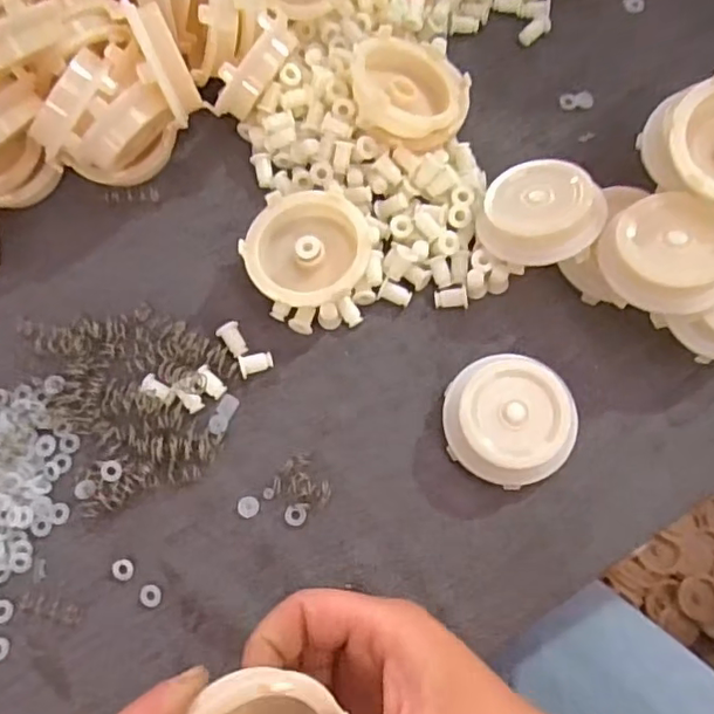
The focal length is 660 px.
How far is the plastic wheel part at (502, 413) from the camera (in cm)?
29.3
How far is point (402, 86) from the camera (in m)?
0.317
